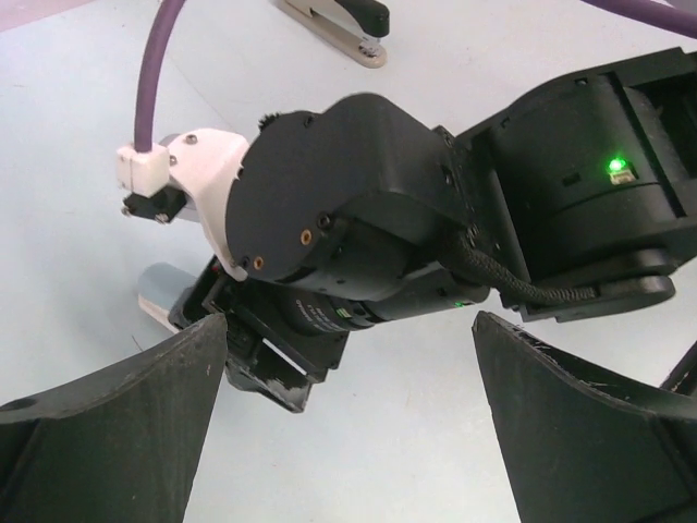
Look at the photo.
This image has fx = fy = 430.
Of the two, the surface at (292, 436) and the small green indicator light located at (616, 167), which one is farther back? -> The surface at (292, 436).
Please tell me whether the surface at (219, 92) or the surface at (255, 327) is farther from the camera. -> The surface at (219, 92).
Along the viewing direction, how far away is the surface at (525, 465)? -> Approximately 4.3 inches.
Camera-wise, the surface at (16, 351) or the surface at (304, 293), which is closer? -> The surface at (304, 293).
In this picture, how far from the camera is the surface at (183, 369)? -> Approximately 4.4 inches.
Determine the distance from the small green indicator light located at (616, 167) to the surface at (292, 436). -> Approximately 11.2 inches.
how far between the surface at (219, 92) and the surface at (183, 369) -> Approximately 16.2 inches.
